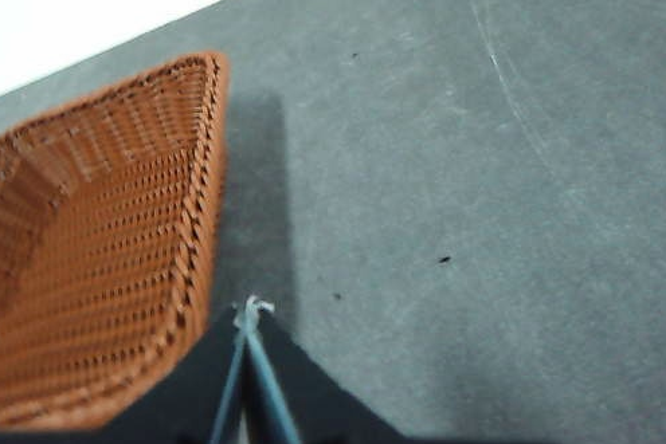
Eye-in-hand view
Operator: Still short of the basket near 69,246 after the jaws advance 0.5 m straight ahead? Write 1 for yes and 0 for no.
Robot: 0
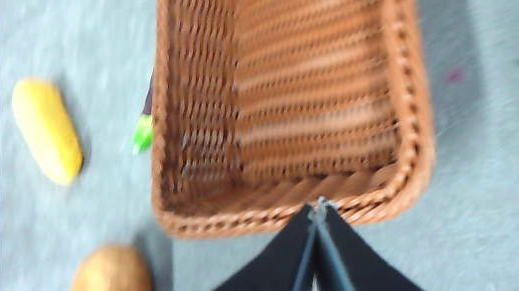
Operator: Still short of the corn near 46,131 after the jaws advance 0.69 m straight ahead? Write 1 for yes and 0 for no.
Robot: 0
